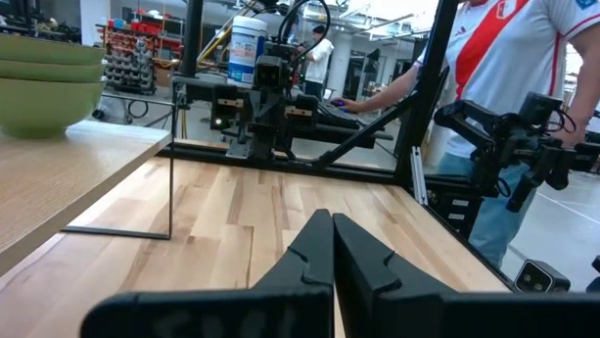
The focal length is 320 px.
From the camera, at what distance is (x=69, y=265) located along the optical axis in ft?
1.137

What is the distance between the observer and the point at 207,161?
0.765 meters

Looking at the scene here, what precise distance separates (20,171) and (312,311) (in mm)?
266

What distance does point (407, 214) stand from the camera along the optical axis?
64.8cm

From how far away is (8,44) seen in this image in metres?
0.248

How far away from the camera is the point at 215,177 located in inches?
26.24

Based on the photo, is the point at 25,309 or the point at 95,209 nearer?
the point at 25,309

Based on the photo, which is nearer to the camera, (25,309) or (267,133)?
(25,309)

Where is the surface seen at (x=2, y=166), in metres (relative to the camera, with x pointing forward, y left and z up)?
(0.222, 0.207, 0.002)

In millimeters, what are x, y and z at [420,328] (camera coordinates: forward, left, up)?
(44, -17, -23)

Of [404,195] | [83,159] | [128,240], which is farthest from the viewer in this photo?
[404,195]

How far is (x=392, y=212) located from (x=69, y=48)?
0.565 m

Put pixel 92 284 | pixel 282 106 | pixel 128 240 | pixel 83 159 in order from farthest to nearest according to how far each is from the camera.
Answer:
pixel 282 106
pixel 128 240
pixel 92 284
pixel 83 159

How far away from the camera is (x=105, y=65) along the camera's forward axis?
30.9cm

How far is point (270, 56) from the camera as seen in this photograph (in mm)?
580

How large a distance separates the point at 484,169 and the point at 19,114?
2.853 feet

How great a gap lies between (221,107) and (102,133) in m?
0.276

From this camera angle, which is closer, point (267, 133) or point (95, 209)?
point (95, 209)

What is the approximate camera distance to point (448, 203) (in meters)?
0.820

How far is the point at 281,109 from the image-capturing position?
1.902 feet

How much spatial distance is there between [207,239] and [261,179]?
27.9 cm

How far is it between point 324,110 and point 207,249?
2.888ft

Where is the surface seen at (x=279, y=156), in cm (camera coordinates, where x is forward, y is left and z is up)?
(82.3, 5.3, 3.3)
